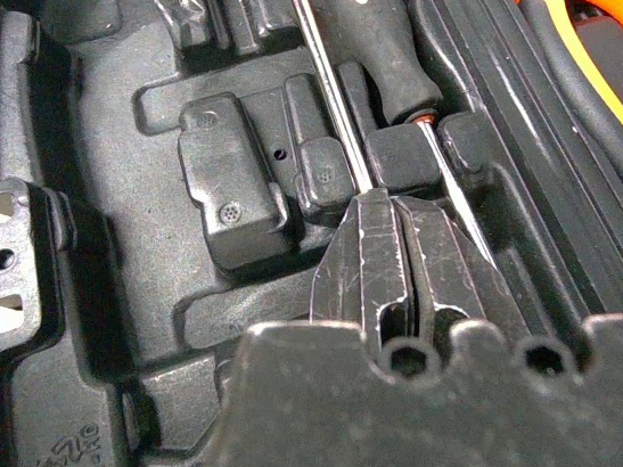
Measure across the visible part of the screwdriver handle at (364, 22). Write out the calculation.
True size ≈ 2.1 cm
Edge pixels: (340, 33), (404, 6)
Size in the image = √((404 - 340)² + (33 - 6)²) = 69 px
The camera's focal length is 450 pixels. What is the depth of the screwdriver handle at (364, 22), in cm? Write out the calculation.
Distance from the camera = focal length · true size / size in the image = 450 · 2.1 / 69 = 13.7 cm
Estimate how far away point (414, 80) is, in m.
0.122
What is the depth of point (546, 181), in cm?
10.9
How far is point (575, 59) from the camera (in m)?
0.123
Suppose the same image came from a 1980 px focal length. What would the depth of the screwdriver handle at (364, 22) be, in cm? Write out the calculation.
Distance from the camera = focal length · true size / size in the image = 1980 · 2.1 / 69 = 60.3 cm
